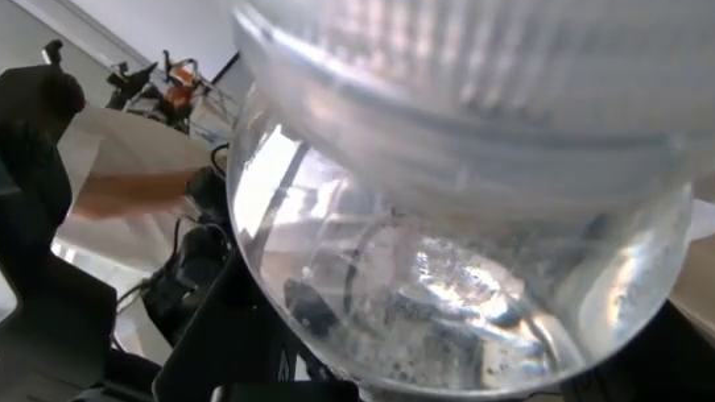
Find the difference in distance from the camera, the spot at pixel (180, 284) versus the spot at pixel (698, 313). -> 14.2 centimeters.
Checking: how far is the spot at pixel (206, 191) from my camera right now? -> 56.5 centimeters.
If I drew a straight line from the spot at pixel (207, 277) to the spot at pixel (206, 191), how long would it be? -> 11.6 centimeters.
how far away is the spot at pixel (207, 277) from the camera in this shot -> 58.6 centimeters.
